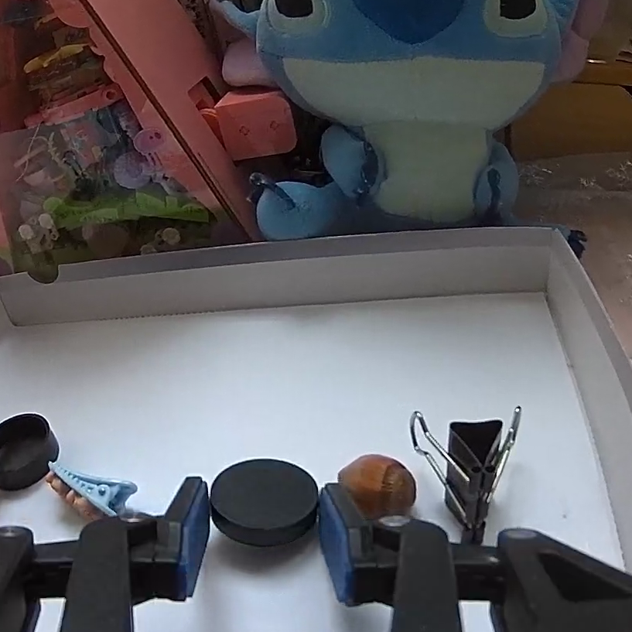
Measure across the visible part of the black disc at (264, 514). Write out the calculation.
Actual size: about 2.6 cm
Edges: (264, 459), (264, 548)
Size in the image = 548 - 459 = 89 px
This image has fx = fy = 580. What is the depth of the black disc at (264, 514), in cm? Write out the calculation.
Depth = focal length * actual size / size in the image = 580 * 2.6 / 89 = 16.9 cm
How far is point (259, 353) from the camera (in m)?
0.25
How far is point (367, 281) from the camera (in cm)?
25.8
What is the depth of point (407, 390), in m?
0.21
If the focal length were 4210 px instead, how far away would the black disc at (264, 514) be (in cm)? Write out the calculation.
Depth = focal length * actual size / size in the image = 4210 * 2.6 / 89 = 123.0 cm
